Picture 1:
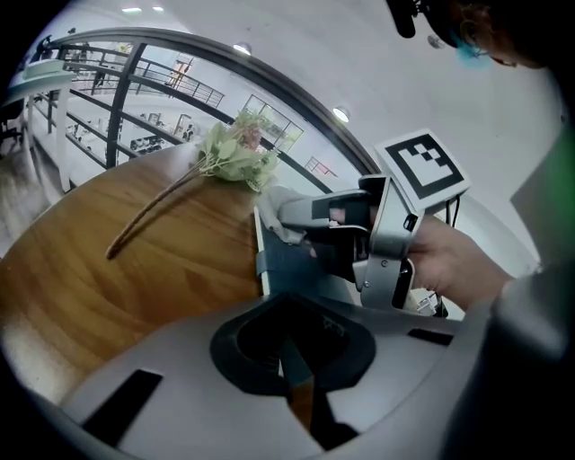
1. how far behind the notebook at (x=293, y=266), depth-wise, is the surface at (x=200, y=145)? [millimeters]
50
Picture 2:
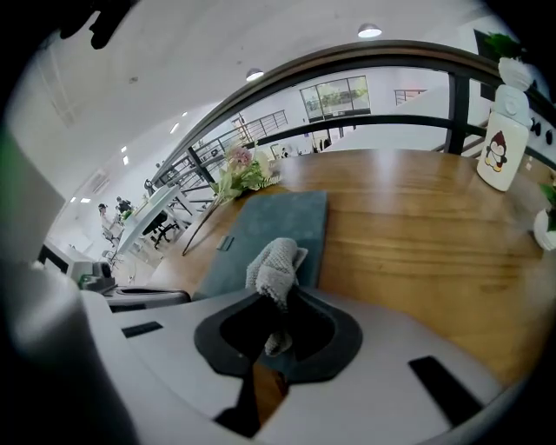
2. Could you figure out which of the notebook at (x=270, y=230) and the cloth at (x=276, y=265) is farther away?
notebook
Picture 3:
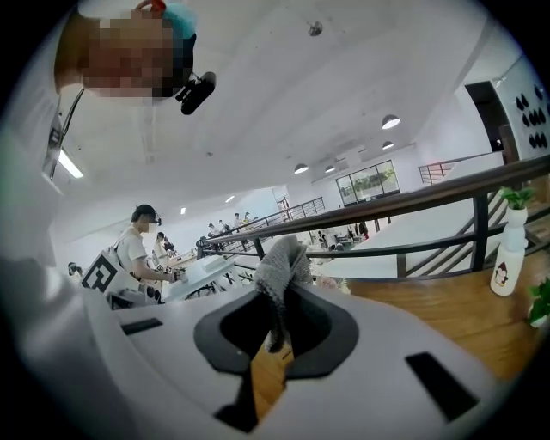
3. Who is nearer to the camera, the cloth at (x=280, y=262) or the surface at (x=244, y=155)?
cloth at (x=280, y=262)
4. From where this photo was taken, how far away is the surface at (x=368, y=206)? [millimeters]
460
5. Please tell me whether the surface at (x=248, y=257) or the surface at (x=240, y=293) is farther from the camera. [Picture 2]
surface at (x=248, y=257)
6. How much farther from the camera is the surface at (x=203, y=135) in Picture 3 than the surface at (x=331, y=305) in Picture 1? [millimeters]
2417
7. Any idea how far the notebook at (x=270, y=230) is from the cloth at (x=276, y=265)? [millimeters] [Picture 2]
67
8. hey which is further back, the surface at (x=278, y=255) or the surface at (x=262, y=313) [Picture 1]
surface at (x=278, y=255)
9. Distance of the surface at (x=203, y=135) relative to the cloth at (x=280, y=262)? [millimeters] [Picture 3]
3565
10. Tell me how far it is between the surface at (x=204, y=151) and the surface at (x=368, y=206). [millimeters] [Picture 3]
3741
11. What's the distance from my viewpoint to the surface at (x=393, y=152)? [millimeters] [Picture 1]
81
